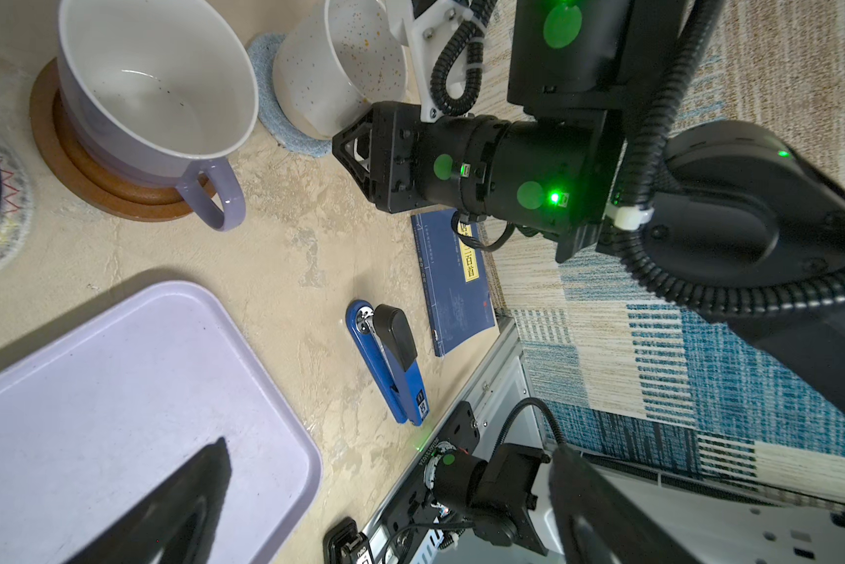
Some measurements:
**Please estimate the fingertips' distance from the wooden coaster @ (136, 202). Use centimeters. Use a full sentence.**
From the fingertips, the distance to the wooden coaster @ (136, 202) comes to 23.0 cm.

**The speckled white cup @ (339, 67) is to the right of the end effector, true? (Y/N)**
N

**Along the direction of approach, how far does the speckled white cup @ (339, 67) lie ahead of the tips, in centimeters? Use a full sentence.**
Ignoring sideways offset, the speckled white cup @ (339, 67) is ahead of the fingertips along the approach axis by 21.9 cm.

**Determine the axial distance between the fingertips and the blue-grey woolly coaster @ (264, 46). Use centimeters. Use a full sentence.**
The blue-grey woolly coaster @ (264, 46) lies ahead of the gripper tips, along the gripper axis, by 29.1 cm.

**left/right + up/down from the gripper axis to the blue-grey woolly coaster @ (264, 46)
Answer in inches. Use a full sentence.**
To line the gripper up with the blue-grey woolly coaster @ (264, 46) in its own frame, it should move 4.5 in left and 5.0 in up.

